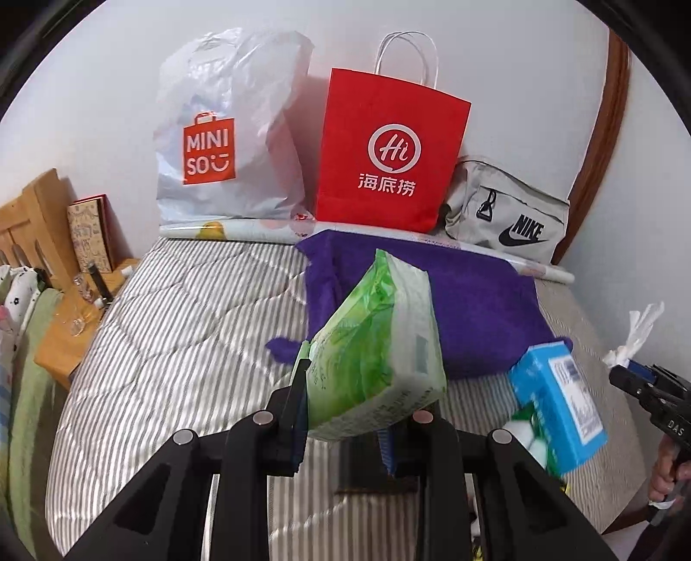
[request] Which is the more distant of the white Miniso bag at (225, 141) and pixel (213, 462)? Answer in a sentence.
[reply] Of the pair the white Miniso bag at (225, 141) and pixel (213, 462), the one farther out is the white Miniso bag at (225, 141).
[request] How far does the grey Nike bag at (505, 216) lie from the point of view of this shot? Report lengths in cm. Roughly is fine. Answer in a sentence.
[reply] Relative to the camera, the grey Nike bag at (505, 216) sits at a depth of 42 cm.
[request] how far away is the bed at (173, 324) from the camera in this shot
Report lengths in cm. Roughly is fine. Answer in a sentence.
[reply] The bed at (173, 324) lies at roughly 26 cm from the camera.
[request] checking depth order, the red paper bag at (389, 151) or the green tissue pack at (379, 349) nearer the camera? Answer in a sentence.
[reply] In the depth comparison of the red paper bag at (389, 151) and the green tissue pack at (379, 349), the closer one is the green tissue pack.
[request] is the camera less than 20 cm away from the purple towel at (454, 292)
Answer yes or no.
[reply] No.
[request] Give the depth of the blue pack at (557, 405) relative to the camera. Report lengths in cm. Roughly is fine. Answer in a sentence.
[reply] The blue pack at (557, 405) appears at a camera distance of 19 cm.
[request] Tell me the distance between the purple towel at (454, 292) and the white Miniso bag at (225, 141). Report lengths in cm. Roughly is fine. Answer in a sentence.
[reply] A string stretched from the purple towel at (454, 292) to the white Miniso bag at (225, 141) would measure 39 cm.
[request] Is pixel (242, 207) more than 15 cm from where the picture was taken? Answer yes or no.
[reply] Yes.
